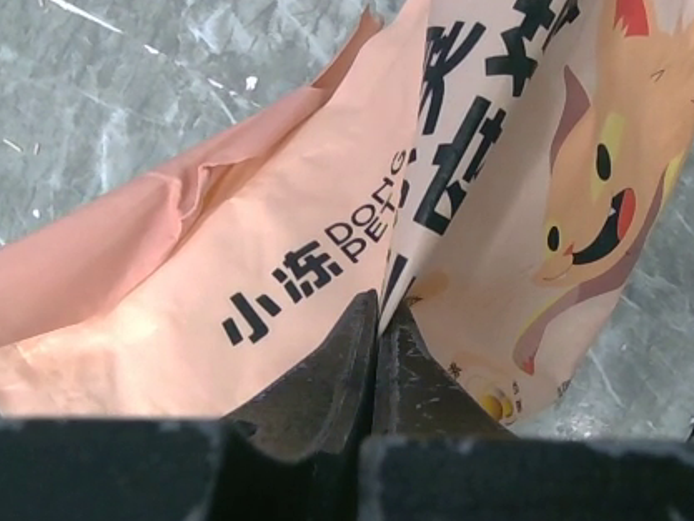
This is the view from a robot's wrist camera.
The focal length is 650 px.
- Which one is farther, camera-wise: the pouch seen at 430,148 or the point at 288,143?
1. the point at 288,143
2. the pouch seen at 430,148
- 1. the point at 288,143
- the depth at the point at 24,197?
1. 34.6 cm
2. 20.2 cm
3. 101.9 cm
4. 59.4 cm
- 1. 34.6 cm
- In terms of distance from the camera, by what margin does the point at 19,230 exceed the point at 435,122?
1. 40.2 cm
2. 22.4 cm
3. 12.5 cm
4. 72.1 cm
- 2. 22.4 cm
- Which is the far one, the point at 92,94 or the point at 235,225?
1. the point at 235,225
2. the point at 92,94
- 2. the point at 92,94
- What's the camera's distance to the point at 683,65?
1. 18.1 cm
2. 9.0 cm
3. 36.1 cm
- 1. 18.1 cm
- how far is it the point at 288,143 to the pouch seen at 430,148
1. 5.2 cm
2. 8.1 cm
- 2. 8.1 cm
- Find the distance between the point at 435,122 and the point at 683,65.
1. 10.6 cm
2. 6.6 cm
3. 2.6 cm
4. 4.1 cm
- 1. 10.6 cm
